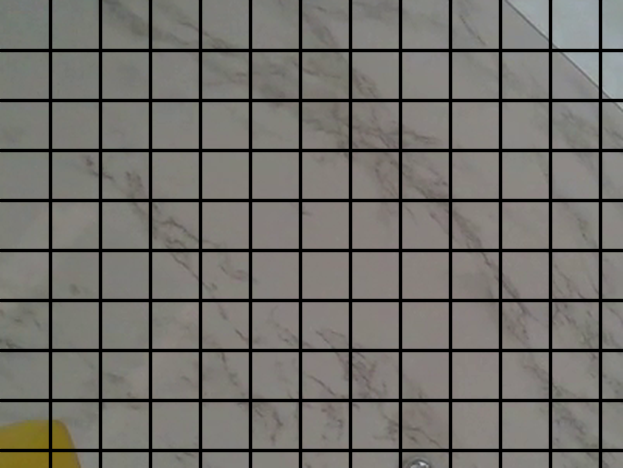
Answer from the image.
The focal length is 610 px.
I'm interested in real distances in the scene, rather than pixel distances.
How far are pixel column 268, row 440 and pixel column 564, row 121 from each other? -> 33.9 cm
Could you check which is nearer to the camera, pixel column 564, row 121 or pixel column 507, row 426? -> pixel column 507, row 426
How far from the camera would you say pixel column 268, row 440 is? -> 28.5 cm
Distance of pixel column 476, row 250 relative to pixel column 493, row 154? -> 7.9 cm
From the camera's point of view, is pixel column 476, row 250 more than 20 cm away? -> yes
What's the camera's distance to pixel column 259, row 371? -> 29.6 cm
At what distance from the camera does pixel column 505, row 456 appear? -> 33.2 cm
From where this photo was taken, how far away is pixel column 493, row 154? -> 41.7 cm
